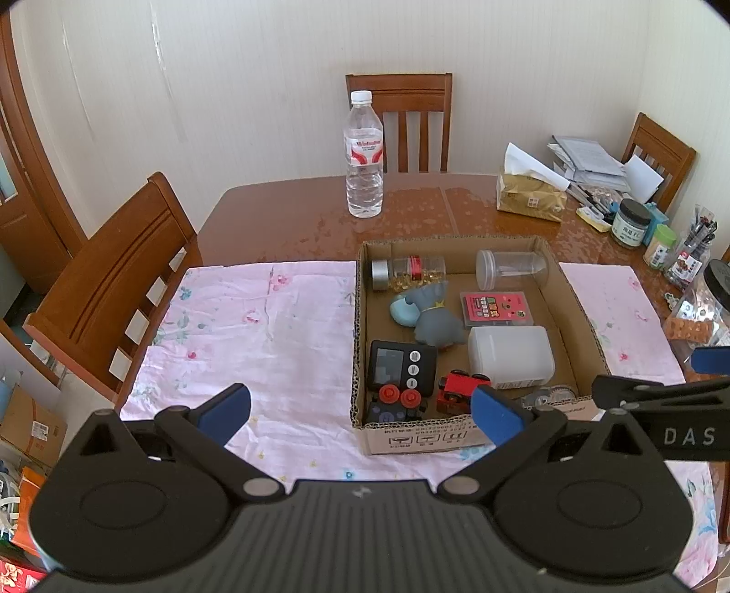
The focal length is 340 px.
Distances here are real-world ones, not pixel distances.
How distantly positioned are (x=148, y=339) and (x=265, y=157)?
1.084 meters

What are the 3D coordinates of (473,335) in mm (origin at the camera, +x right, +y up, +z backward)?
(115, -30, -332)

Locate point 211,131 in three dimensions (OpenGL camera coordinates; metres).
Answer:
(-0.615, 0.722, -1.168)

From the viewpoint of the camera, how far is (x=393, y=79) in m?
1.011

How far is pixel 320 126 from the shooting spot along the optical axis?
1188mm

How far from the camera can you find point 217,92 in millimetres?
1048

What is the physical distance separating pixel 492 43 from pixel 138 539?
56.15 inches

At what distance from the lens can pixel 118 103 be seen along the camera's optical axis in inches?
39.47

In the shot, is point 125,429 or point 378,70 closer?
point 125,429

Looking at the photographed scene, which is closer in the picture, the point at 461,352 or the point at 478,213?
the point at 461,352

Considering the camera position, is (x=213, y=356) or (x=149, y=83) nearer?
(x=213, y=356)

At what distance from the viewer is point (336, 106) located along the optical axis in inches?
44.30

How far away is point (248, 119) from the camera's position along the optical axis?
1.148 m

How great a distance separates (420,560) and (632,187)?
152.7cm

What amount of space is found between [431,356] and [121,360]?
50.0 centimetres

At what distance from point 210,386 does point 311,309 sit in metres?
0.164

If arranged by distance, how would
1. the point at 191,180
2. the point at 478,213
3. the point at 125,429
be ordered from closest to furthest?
the point at 125,429, the point at 478,213, the point at 191,180

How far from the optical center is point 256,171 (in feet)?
4.334

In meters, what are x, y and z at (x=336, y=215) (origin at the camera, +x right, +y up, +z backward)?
(-0.043, 0.164, -0.595)

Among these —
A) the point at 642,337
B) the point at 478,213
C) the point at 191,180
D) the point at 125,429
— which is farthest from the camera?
the point at 191,180

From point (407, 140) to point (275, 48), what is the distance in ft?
2.033

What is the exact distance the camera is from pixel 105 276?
436 mm

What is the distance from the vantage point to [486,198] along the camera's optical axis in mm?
614
